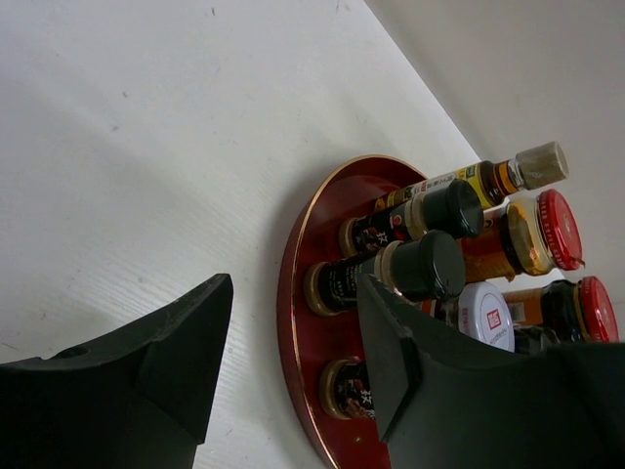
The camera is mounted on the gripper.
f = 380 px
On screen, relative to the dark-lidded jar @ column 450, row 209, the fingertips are lower.
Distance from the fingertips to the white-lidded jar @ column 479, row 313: 0.15 m.
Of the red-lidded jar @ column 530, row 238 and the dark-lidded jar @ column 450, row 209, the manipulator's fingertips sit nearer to the dark-lidded jar.
